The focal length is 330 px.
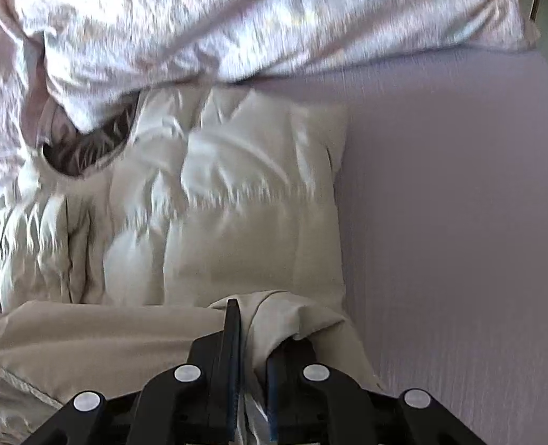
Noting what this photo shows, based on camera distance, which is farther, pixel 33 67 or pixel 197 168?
pixel 33 67

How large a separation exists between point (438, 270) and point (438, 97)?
0.165 m

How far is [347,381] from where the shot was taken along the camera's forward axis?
7.3cm

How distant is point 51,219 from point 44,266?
0.048 meters

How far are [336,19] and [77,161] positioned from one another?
13.55 inches

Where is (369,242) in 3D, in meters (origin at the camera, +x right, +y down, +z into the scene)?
(0.070, 0.014, 0.230)

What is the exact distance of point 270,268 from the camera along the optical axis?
0.658 ft

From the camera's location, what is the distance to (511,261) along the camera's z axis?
0.599 feet

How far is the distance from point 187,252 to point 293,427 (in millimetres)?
158

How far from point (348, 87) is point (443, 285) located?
0.204m

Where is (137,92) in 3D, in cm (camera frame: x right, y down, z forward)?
(-15.5, -15.2, 33.6)

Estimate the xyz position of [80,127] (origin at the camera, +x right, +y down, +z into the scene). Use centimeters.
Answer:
(-25.4, -12.9, 36.8)

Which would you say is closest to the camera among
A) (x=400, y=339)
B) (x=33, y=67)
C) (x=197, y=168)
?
(x=400, y=339)

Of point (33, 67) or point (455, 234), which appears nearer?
point (455, 234)

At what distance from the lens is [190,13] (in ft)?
0.826

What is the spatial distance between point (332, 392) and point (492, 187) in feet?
0.714

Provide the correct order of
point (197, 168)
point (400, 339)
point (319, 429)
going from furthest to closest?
point (197, 168) → point (400, 339) → point (319, 429)

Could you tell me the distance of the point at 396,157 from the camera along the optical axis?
0.250 metres

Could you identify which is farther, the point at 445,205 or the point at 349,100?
the point at 349,100

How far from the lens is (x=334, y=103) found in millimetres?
289

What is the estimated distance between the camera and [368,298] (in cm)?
21.5

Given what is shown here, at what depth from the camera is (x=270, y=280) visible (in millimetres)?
199

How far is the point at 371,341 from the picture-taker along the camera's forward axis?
0.203 metres
